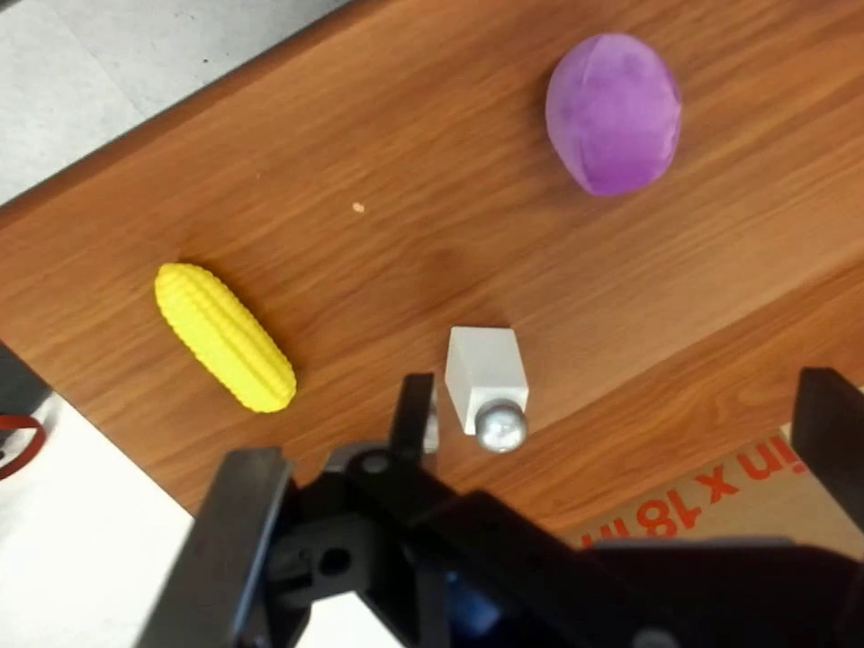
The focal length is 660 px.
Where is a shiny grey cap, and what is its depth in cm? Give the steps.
Location: (500, 426)
Edge pixels: (500, 399), (500, 453)
Size in pixels = 453 - 399 = 54 px
Real size: about 2.6 cm
Distance from the camera = focal length * real size / size in pixels = 660 * 2.6 / 54 = 31.8 cm
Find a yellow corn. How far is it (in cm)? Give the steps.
Location: (226, 337)
Edge pixels: (162, 266), (286, 406)
Size in pixels = sqrt((286 - 162)^2 + (406 - 266)^2) = 187 px
Real size: about 8.9 cm
Distance from the camera = focal length * real size / size in pixels = 660 * 8.9 / 187 = 31.4 cm
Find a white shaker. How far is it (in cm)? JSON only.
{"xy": [484, 373], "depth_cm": 32.6}
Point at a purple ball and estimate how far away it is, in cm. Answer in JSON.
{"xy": [614, 115], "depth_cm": 26.7}
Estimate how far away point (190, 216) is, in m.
0.312
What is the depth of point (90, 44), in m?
0.883
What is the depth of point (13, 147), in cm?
91.9
